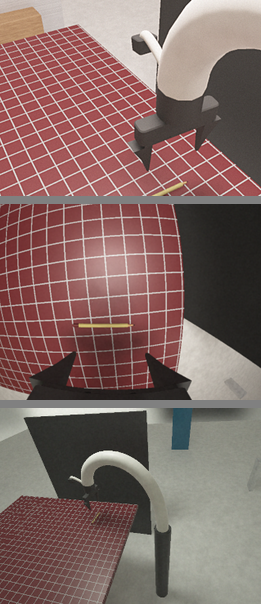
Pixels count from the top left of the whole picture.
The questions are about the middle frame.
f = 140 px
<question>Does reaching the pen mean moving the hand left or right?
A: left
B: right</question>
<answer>A: left</answer>
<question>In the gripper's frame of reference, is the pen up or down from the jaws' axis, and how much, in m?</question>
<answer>0.006 m up.</answer>
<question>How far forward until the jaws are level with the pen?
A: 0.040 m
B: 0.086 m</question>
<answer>B: 0.086 m</answer>
